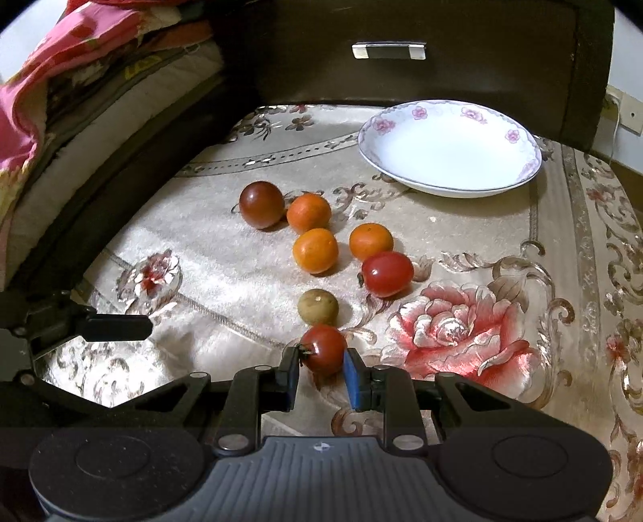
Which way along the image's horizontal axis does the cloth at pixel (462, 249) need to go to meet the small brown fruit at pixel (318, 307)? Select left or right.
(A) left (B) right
(A) left
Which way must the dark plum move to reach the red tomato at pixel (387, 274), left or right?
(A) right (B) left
(A) right
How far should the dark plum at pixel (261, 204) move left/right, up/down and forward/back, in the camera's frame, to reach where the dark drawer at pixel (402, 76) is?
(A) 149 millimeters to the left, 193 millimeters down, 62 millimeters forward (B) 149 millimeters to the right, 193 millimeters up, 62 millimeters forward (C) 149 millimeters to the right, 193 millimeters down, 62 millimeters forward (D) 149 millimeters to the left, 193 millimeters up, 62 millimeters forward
(B) 149 millimeters to the right, 193 millimeters up, 62 millimeters forward
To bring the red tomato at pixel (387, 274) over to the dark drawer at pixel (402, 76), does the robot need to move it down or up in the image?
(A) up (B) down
(A) up
